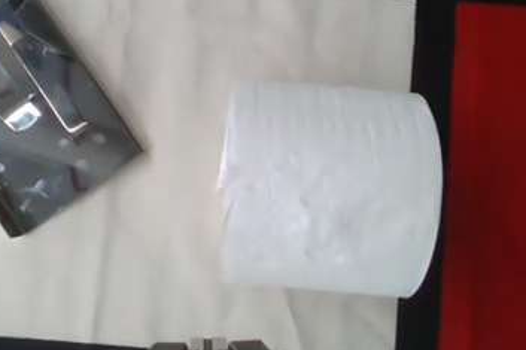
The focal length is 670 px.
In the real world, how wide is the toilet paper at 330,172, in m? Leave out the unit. 0.109
